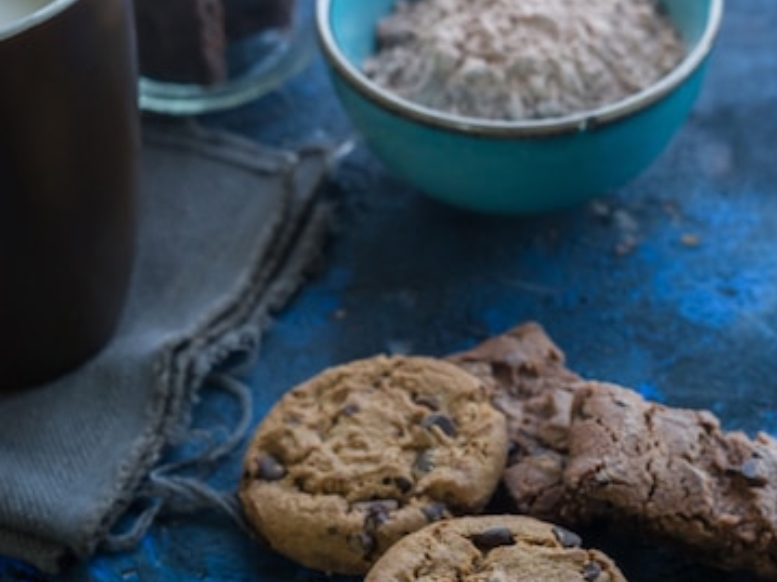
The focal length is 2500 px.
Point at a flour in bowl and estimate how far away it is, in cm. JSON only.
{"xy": [522, 40], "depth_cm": 68.9}
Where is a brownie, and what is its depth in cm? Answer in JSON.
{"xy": [702, 485], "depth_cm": 61.6}
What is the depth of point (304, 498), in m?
0.626
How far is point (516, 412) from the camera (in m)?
0.643
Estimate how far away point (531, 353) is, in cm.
65.8
